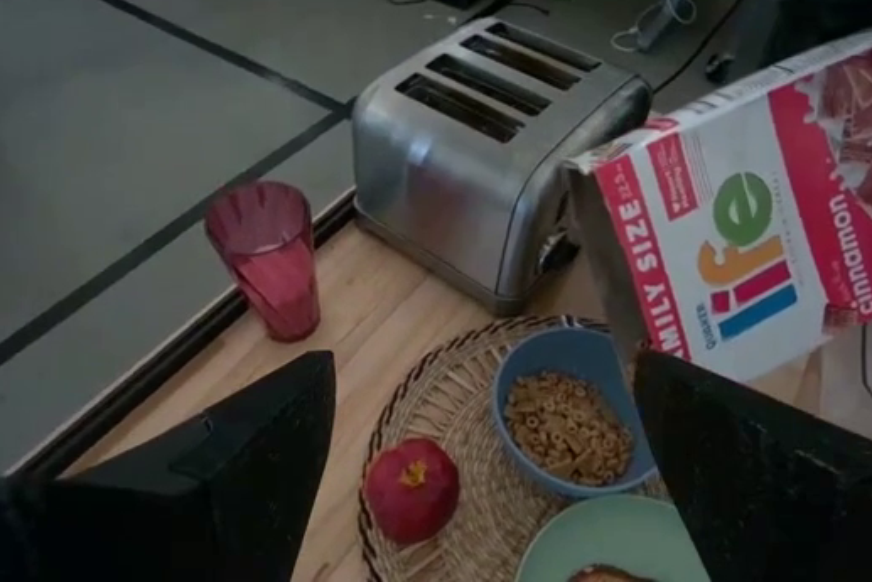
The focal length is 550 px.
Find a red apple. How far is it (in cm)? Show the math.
Location: (414, 481)
Edges: (391, 449), (436, 532)
Span in the image = sqrt((436 - 391)^2 + (532 - 449)^2) = 94 px
Actual span ≈ 6.9 cm
Distance = focal length * actual span / span in the image = 550 * 6.9 / 94 = 40.4 cm
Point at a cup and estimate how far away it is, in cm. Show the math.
Location: (260, 235)
Edges: (236, 283), (310, 236)
Span in the image = sqrt((310 - 236)^2 + (283 - 236)^2) = 88 px
Actual span ≈ 7.9 cm
Distance = focal length * actual span / span in the image = 550 * 7.9 / 88 = 49.4 cm
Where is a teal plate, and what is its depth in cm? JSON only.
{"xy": [623, 532], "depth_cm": 44.5}
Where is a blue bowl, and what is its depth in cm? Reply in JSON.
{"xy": [570, 351], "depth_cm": 50.1}
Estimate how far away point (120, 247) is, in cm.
182.6
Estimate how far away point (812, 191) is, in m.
0.380
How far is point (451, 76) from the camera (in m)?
0.565
